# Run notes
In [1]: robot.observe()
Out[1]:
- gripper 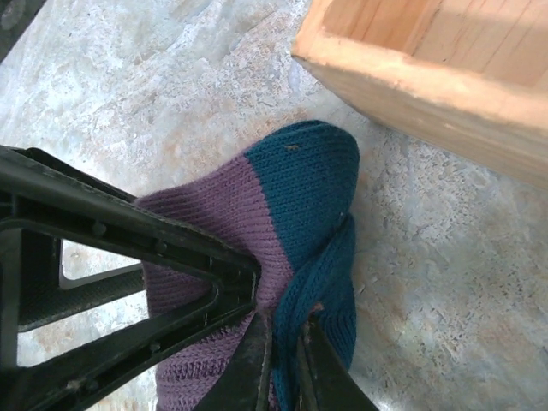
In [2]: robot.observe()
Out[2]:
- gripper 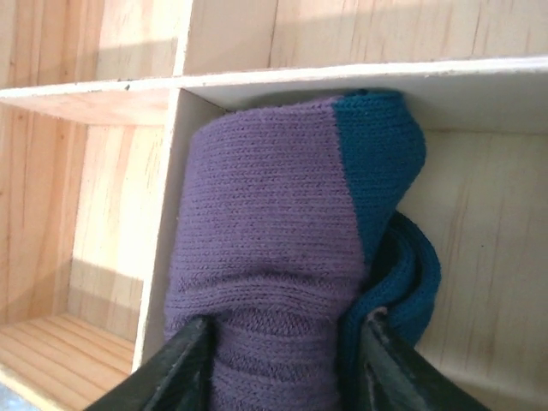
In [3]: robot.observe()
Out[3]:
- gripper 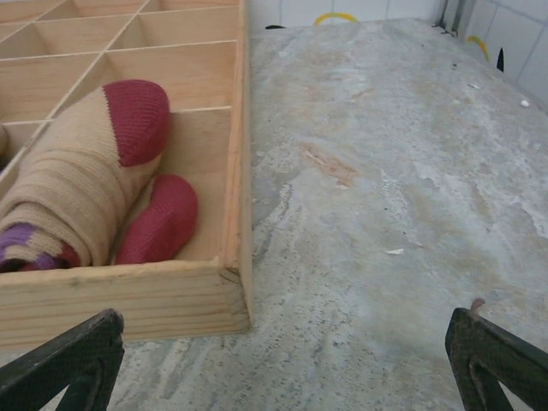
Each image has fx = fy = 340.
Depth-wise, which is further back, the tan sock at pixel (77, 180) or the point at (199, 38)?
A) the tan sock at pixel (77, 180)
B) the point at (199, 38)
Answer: B)
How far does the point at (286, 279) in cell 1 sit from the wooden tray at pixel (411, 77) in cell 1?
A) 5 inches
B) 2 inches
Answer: B)
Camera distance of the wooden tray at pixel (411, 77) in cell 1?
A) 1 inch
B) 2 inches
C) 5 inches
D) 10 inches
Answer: B)
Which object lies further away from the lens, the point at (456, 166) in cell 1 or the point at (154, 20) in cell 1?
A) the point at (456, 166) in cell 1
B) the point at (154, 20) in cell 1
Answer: B)
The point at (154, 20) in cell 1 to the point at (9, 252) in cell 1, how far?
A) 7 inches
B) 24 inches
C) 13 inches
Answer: A)
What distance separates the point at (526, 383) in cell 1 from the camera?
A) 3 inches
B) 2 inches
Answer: A)
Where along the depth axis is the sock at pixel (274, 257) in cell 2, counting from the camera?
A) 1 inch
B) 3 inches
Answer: B)
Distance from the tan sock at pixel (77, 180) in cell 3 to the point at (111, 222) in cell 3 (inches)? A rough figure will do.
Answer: 1 inch
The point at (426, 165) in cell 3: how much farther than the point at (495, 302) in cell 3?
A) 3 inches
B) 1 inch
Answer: A)
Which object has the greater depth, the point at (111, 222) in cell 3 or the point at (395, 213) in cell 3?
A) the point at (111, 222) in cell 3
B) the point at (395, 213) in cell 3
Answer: B)
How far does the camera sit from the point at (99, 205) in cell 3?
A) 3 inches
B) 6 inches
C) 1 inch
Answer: B)
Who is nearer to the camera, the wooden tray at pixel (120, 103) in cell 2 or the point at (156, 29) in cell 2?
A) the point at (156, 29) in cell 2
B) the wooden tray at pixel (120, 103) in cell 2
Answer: B)
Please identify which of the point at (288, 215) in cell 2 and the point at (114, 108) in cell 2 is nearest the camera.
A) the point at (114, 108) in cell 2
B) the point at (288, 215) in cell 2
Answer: B)
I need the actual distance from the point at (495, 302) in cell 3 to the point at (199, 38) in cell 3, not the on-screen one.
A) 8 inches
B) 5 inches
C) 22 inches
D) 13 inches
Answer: D)
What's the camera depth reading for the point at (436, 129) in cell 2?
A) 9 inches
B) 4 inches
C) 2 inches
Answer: B)
